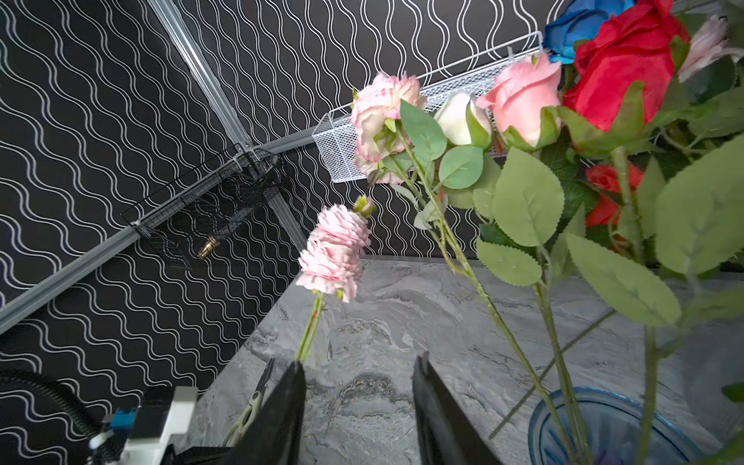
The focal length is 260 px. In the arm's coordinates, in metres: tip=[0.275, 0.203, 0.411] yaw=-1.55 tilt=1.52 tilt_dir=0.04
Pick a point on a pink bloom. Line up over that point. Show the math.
Pink bloom: at (525, 89)
Going straight down, the gripper lands: below the image
Offset right in the image ≈ 0.135 m
Offset up in the image ≈ 0.133 m
Image right, in the arm's axes = (cos(yaw), sin(yaw)) = (cos(-1.55), sin(-1.55)) = (0.021, -1.000)
Image up, in the arm's axes = (-sin(yaw), cos(yaw)) = (1.000, 0.021)
Move = offset right × image right + offset up × image up = 0.135 × (0.021, -1.000) + 0.133 × (1.000, 0.021) = (0.136, -0.132) m
Target = tip + move = (0.275, 0.203) + (0.136, -0.132) = (0.411, 0.071) m
Length of the move = √(0.136² + (-0.132)²) = 0.190 m
Lined up already (within 0.02 m)? 0.190 ≥ 0.02, so no
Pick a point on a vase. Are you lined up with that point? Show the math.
Vase: at (610, 412)
Going straight down, the gripper lands: below the image
Offset right in the image ≈ 0.139 m
Offset up in the image ≈ 0.049 m
Image right, in the arm's axes = (cos(yaw), sin(yaw)) = (cos(-1.55), sin(-1.55)) = (0.021, -1.000)
Image up, in the arm's axes = (-sin(yaw), cos(yaw)) = (1.000, 0.021)
Move = offset right × image right + offset up × image up = 0.139 × (0.021, -1.000) + 0.049 × (1.000, 0.021) = (0.052, -0.138) m
Target = tip + move = (0.275, 0.203) + (0.052, -0.138) = (0.327, 0.065) m
Length of the move = √(0.052² + (-0.138)²) = 0.147 m
Lined up (within 0.02 m)? 0.147 ≥ 0.02, so no
